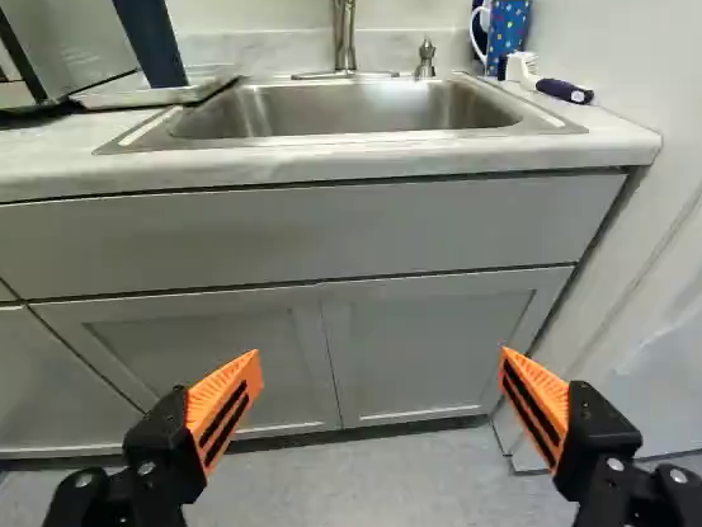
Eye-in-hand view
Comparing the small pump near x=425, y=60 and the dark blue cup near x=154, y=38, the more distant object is the small pump.
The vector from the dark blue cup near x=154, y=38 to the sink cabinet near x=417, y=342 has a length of 75.2 centimeters.
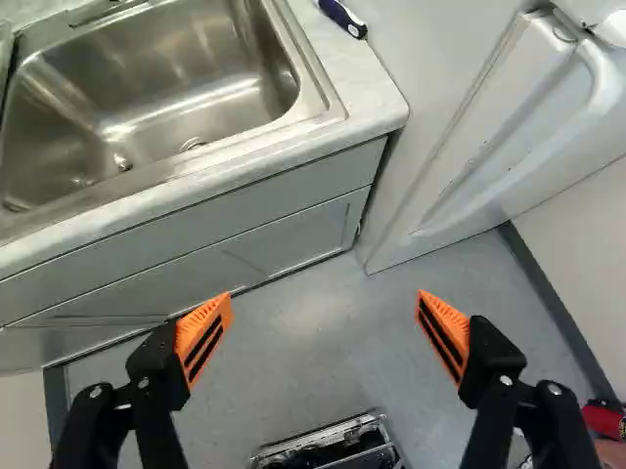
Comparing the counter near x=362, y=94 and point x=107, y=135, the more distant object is point x=107, y=135.
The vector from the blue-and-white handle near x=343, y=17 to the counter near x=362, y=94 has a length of 15.7 centimeters.
